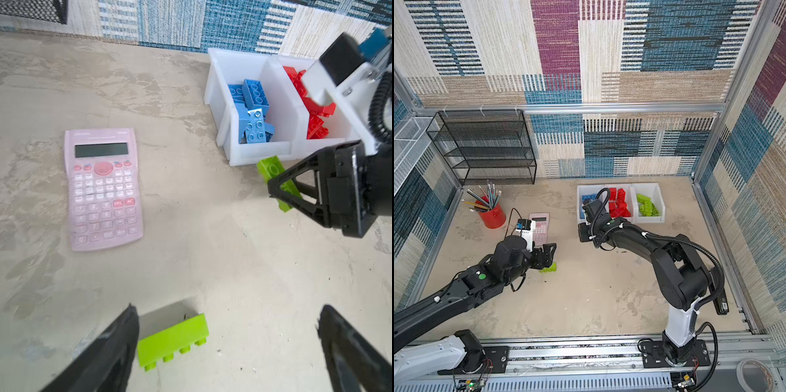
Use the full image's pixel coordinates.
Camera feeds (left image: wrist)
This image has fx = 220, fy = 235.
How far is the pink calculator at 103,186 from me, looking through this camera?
Approximately 26.8 cm
